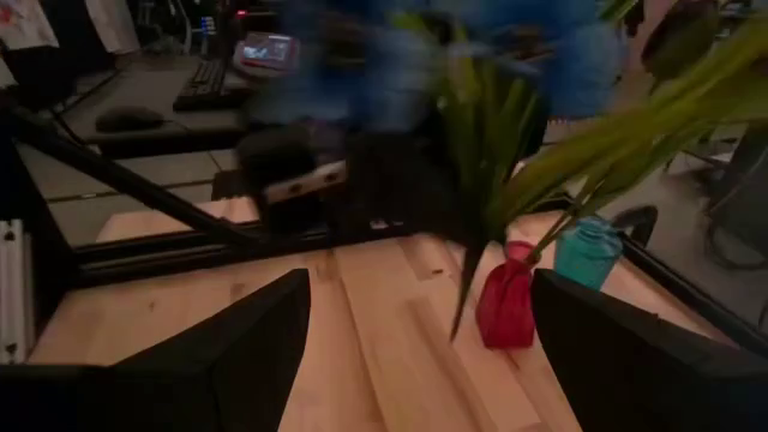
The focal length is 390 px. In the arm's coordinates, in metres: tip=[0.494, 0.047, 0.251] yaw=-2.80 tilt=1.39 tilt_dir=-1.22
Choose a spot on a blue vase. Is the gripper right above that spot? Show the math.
Blue vase: pixel (588, 251)
Where the gripper would land: below the picture
Offset right in the picture ≈ 0.203 m
Offset up in the picture ≈ 0.261 m
Picture right, in the arm's axes = (cos(yaw), sin(yaw)) = (cos(-2.80), sin(-2.80)) = (-0.942, -0.335)
Picture up, in the arm's axes = (-sin(yaw), cos(yaw)) = (0.335, -0.942)
Move = offset right · picture right + offset up · picture up = 0.203 · (-0.942, -0.335) + 0.261 · (0.335, -0.942) = (-0.104, -0.314) m
Goal = tip + move = (0.494, 0.047) + (-0.104, -0.314) = (0.390, -0.267) m
Distance to move = √((-0.104)² + (-0.314)²) = 0.331 m
Lined up (within 0.02 m)? 0.331 ≥ 0.02, so no
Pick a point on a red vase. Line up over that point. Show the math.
Red vase: pixel (502, 312)
Where the gripper would land: below the picture
Offset right in the picture ≈ 0.097 m
Offset up in the picture ≈ 0.202 m
Picture right, in the arm's axes = (cos(yaw), sin(yaw)) = (cos(-2.80), sin(-2.80)) = (-0.942, -0.335)
Picture up, in the arm's axes = (-sin(yaw), cos(yaw)) = (0.335, -0.942)
Move = offset right · picture right + offset up · picture up = 0.097 · (-0.942, -0.335) + 0.202 · (0.335, -0.942) = (-0.024, -0.223) m
Goal = tip + move = (0.494, 0.047) + (-0.024, -0.223) = (0.470, -0.176) m
Distance to move = √((-0.024)² + (-0.223)²) = 0.224 m
Lined up to begin with (within 0.02 m)? 0.224 ≥ 0.02, so no
